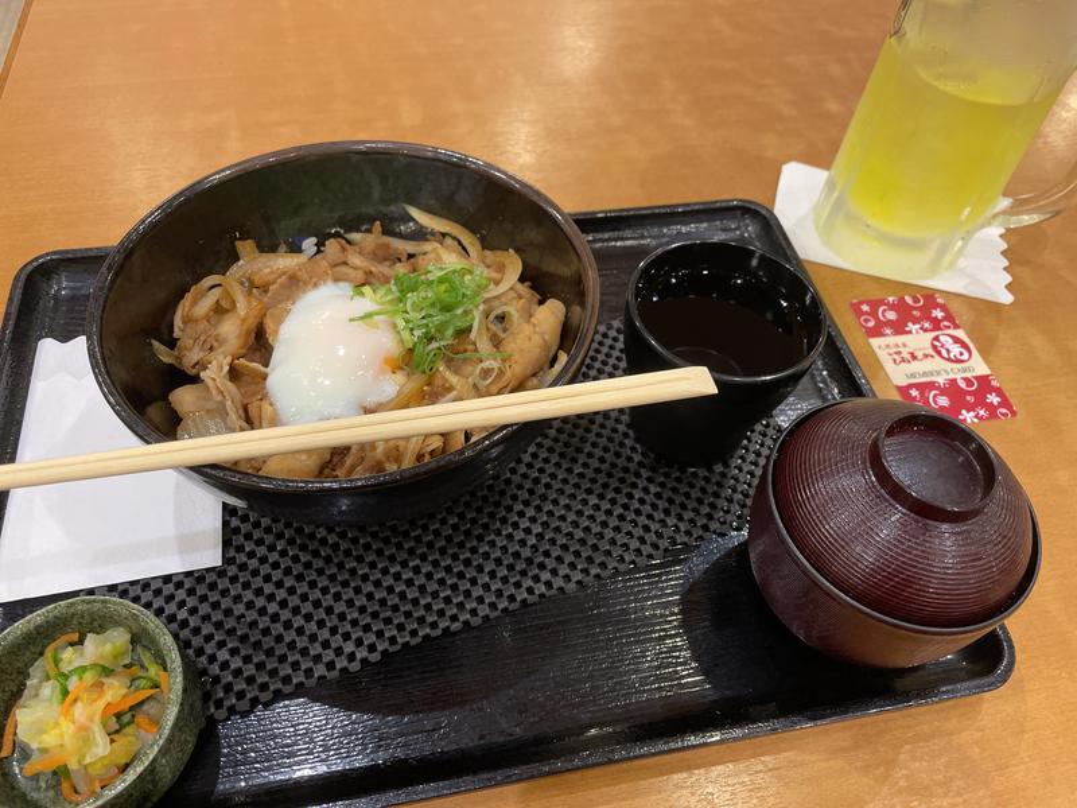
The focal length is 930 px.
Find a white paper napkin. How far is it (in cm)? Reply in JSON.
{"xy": [957, 279], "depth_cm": 43.7}
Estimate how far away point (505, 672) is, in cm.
29.7
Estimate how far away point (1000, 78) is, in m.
0.36
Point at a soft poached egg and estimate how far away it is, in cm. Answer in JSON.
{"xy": [331, 358], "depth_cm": 32.1}
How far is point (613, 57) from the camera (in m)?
0.55
